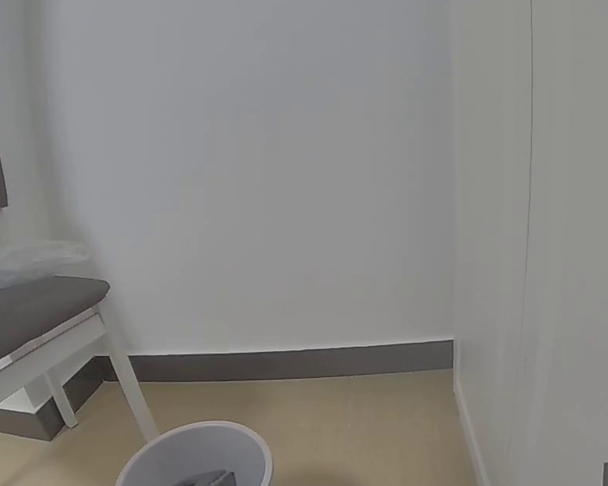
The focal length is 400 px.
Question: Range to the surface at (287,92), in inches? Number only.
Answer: 35.1

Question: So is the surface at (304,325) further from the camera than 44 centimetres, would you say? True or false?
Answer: true

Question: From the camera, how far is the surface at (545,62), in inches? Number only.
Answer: 9.5

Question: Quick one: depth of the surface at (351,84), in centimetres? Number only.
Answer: 86.1

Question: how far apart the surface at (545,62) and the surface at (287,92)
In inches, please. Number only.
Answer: 28.2

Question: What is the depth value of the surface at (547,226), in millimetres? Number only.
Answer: 265

